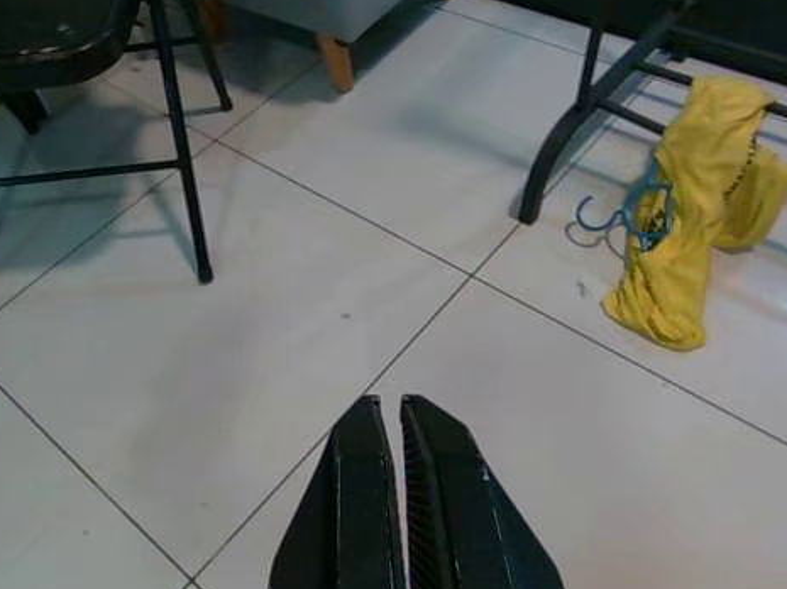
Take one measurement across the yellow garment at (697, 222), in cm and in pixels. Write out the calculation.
Actual size ≈ 36.7 cm
Edge pixels: (644, 333), (761, 89)
Apparent size = sqrt((761 - 644)^2 + (333 - 89)^2) = 271 px
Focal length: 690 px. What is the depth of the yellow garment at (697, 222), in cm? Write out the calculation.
Depth = focal length * actual size / apparent size = 690 * 36.7 / 271 = 93.4 cm
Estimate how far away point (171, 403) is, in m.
0.923
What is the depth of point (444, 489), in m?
0.083
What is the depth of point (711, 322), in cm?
90.5
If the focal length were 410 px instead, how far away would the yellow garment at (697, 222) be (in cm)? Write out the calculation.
Depth = focal length * actual size / apparent size = 410 * 36.7 / 271 = 55.5 cm
